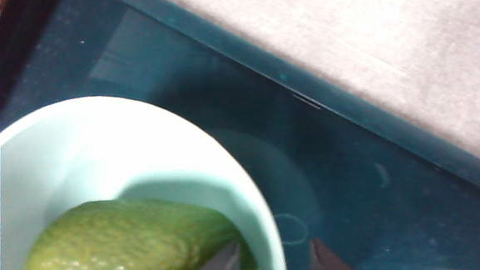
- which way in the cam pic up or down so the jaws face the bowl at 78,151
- up
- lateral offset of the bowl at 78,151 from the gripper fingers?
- 6.9 cm left
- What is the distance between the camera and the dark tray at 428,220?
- 14.6 cm
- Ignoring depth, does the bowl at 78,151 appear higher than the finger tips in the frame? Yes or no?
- yes
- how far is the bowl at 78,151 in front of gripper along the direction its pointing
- 2.1 cm
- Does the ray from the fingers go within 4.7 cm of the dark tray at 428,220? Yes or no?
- no
